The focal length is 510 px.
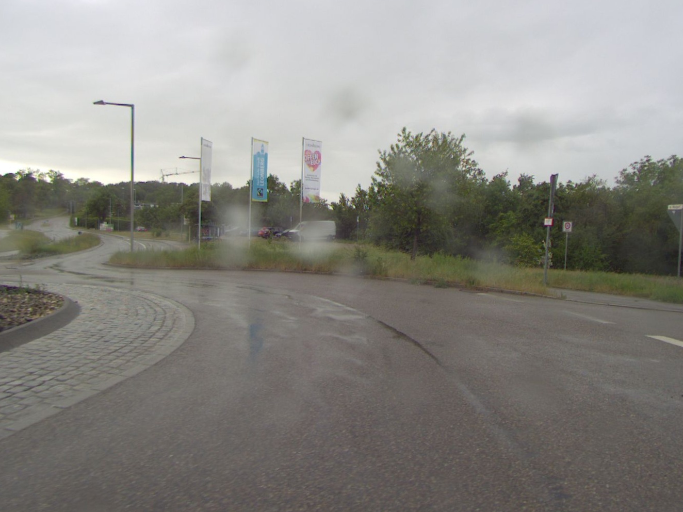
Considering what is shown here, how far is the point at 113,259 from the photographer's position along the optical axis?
85.3 ft

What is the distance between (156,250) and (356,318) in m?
17.6

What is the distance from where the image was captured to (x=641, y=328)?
27.5 feet

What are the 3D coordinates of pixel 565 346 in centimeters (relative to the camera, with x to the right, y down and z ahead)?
(299, 116, 700)

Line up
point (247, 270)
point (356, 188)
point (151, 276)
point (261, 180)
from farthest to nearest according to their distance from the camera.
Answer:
1. point (356, 188)
2. point (261, 180)
3. point (151, 276)
4. point (247, 270)

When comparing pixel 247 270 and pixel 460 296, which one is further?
pixel 247 270

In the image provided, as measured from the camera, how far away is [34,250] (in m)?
32.4

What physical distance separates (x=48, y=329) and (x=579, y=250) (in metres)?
41.4

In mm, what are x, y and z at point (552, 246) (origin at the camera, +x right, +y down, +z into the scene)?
(17648, -787, 43634)

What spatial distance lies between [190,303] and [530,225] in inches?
1662

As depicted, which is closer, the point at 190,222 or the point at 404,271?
the point at 404,271

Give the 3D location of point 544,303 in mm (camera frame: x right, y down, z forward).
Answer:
(4183, 939, 10756)

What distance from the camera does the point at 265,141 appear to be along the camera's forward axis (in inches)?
1375

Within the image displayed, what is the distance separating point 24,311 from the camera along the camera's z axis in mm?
7356

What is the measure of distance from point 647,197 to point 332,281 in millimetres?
35710

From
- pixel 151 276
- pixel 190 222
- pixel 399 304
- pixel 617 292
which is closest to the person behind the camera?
pixel 399 304

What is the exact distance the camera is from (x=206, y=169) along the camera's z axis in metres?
34.9

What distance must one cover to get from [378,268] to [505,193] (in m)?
41.8

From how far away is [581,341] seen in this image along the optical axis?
7300mm

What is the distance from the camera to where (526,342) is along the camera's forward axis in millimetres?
7186

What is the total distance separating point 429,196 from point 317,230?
120 feet

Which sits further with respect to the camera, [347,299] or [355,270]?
[355,270]

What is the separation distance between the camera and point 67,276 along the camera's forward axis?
603 inches
